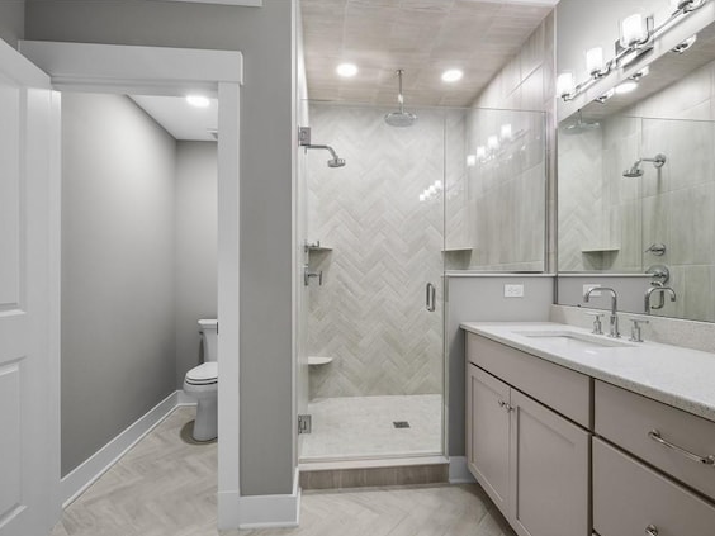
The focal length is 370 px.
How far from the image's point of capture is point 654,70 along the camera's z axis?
1.61 m

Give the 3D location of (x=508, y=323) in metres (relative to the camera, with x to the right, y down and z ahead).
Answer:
(0.88, 0.32, 2.16)

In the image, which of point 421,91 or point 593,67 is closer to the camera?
point 593,67

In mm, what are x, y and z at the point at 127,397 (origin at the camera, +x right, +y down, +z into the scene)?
(-1562, 877, 2541)

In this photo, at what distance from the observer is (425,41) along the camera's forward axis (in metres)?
2.50

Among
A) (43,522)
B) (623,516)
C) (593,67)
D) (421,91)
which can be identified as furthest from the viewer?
(421,91)

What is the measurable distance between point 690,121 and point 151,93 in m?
2.33

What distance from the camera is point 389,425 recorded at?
271cm

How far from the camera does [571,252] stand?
2142 mm

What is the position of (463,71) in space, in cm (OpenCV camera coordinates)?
(81, -151, 287)

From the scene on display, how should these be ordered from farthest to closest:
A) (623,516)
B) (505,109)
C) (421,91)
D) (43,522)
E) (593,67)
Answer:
1. (421,91)
2. (505,109)
3. (593,67)
4. (43,522)
5. (623,516)

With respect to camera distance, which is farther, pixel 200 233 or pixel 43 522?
pixel 200 233

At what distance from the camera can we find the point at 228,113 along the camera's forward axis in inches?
68.6

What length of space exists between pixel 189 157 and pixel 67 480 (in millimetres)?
2601

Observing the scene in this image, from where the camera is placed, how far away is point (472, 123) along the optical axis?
279 centimetres

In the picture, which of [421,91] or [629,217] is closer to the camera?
[629,217]

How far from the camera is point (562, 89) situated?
7.28 feet

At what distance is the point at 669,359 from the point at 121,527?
94.9 inches

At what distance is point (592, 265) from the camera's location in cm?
197

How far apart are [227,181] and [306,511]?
1671mm

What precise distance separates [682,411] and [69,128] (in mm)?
2803

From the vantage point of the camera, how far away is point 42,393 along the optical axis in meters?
1.64

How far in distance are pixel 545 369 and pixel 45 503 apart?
218 centimetres
